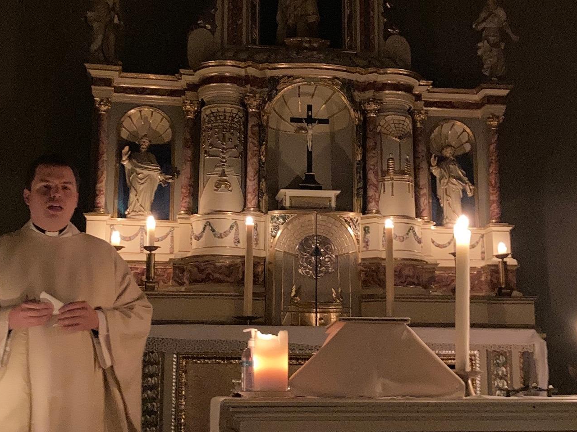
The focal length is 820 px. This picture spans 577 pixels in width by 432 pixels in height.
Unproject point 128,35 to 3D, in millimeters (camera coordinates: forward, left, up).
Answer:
(8417, 1647, 1861)

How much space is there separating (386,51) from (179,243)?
8.63 ft

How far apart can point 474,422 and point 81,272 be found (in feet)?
7.34

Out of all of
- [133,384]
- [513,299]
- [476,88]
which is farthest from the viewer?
[476,88]

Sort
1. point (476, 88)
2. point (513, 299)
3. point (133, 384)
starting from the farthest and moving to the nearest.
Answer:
point (476, 88) → point (513, 299) → point (133, 384)

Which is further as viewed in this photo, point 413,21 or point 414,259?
point 413,21

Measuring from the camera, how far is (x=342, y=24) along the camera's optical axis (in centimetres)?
766

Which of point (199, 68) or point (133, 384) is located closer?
point (133, 384)

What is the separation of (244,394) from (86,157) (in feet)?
20.1

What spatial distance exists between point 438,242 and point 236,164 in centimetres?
195

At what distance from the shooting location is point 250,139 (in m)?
7.13

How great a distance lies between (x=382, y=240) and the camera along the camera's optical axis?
6.98 meters

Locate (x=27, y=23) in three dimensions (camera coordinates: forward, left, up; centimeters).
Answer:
(750, 239, 177)

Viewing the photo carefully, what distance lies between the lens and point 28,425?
3.23m

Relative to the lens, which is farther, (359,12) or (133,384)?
(359,12)

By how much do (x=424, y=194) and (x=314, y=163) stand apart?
3.45 feet

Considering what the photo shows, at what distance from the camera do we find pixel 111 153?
7.18 metres

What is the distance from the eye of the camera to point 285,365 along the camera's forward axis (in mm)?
2207

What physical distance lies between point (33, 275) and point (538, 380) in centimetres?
396

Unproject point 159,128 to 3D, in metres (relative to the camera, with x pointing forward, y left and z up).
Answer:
(7.54, 1.19, 0.81)

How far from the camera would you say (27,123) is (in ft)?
24.1

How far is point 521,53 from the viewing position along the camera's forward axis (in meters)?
8.65

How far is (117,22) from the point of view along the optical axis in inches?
290
